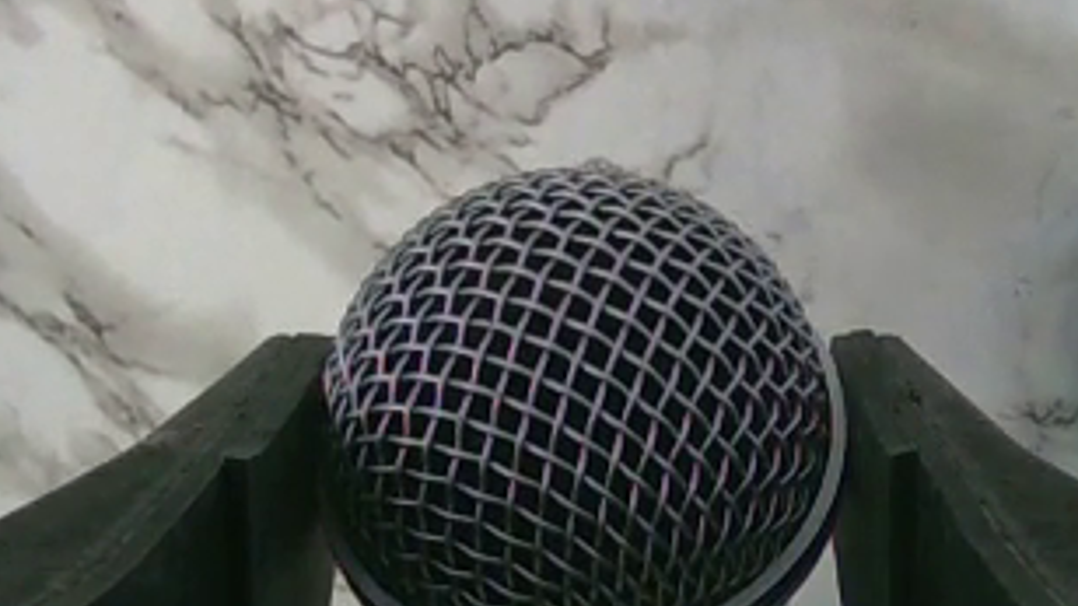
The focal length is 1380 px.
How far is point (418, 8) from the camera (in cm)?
26.2
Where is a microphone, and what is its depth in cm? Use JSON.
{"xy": [582, 488], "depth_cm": 11.9}
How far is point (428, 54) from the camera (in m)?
0.263
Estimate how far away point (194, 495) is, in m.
0.096
